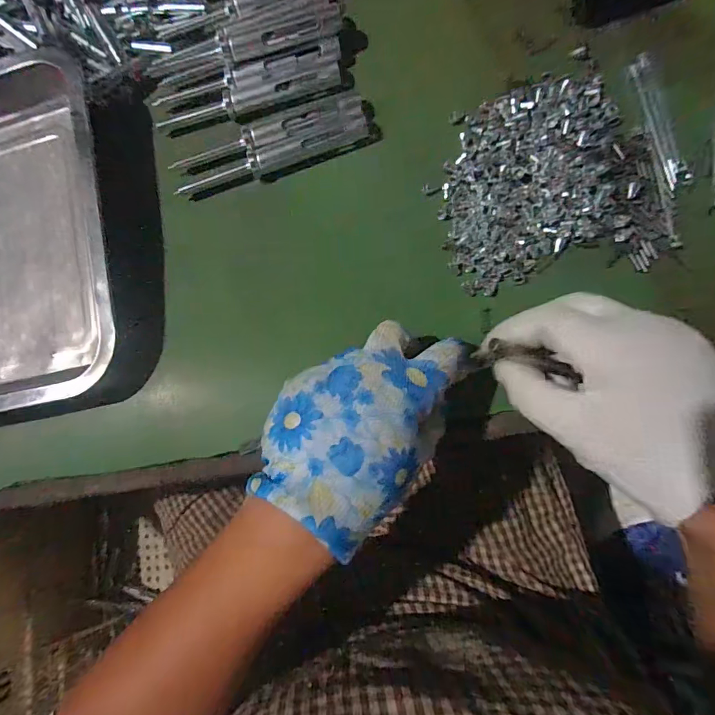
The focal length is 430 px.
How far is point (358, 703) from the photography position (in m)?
0.214

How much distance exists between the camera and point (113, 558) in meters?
0.844

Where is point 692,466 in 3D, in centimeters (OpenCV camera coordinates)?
(13.8, 4.6, 19.9)

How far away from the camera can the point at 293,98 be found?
12.46 inches

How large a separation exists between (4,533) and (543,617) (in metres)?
0.779

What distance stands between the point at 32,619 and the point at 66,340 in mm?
686

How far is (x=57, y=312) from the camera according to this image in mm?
318

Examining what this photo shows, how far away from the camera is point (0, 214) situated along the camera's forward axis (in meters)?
0.326

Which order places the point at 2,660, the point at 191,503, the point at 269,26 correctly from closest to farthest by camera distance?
1. the point at 269,26
2. the point at 191,503
3. the point at 2,660

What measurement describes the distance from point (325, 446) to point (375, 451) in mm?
25

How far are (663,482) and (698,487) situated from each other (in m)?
0.012

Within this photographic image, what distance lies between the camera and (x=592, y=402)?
22.0 cm

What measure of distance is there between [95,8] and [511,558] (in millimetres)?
549

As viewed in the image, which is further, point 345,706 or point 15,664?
point 15,664

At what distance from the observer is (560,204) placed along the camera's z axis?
0.979ft

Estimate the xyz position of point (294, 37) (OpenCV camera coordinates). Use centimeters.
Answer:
(-4.8, -23.0, 31.0)

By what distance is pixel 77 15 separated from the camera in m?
0.317

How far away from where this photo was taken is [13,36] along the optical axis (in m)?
0.303

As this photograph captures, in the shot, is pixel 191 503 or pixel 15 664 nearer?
pixel 191 503

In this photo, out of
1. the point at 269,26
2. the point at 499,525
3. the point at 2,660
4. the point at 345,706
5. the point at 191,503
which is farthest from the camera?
the point at 2,660

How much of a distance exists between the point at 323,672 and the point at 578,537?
0.268 metres

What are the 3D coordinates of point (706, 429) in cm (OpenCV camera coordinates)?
(14.5, 3.0, 20.1)

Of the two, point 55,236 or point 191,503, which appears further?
point 191,503
